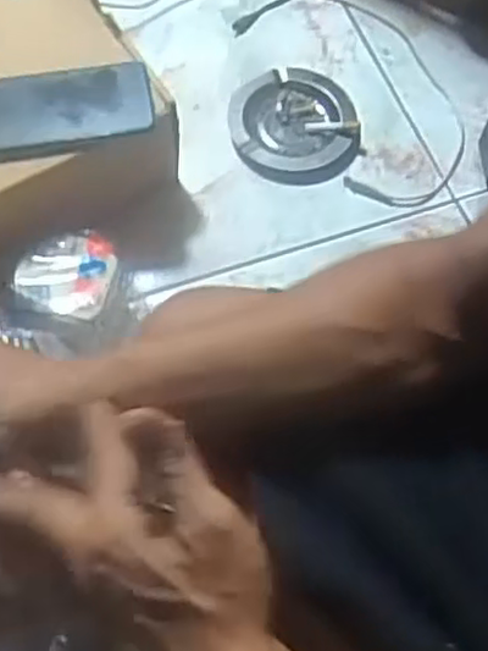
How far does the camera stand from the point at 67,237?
67.0 centimetres

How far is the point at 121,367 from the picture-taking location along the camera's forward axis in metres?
0.483

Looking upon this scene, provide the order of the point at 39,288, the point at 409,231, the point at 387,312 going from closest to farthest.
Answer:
1. the point at 387,312
2. the point at 39,288
3. the point at 409,231

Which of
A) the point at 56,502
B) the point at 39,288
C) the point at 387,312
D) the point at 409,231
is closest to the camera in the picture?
the point at 56,502

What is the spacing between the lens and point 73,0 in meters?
0.721

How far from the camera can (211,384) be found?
48.4cm

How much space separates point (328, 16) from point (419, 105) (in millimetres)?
144

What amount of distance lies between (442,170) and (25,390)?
462 millimetres

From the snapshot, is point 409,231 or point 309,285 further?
point 409,231

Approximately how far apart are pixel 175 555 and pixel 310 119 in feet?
1.674

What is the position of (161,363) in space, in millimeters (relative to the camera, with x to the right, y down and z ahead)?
(-47, 22, 483)

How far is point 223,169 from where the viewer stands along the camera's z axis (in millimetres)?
762

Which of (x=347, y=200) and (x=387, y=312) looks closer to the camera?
(x=387, y=312)

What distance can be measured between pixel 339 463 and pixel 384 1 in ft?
1.854

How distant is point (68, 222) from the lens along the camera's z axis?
27.05 inches

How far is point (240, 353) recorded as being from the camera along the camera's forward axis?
0.485 meters

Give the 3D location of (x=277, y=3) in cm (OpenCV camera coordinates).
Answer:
(3.5, -33.7, 85.4)

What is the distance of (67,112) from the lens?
25.70 inches

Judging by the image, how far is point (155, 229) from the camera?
723 millimetres

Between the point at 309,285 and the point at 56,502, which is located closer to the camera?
the point at 56,502

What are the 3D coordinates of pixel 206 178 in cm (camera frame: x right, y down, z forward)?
(-3.4, -13.3, 74.9)

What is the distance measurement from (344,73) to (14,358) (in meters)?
0.475

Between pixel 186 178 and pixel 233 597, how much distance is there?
1.492ft
